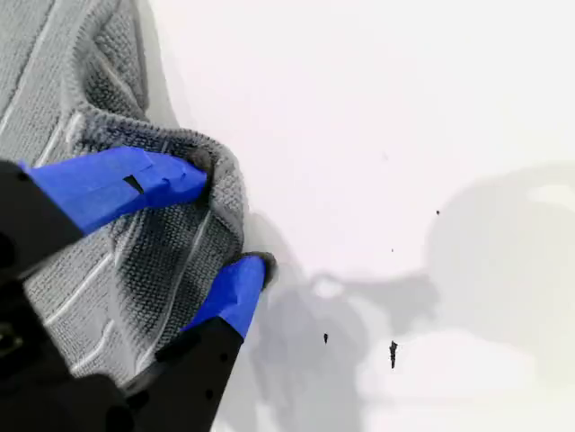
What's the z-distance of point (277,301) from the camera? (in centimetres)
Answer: 14.4 cm
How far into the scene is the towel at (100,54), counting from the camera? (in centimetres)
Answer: 13.4 cm
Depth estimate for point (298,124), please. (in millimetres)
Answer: 127 mm
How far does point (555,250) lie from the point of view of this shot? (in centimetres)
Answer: 10.4 cm
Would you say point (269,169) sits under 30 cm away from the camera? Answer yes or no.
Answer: yes
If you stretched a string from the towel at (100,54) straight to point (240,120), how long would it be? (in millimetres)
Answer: 50 mm
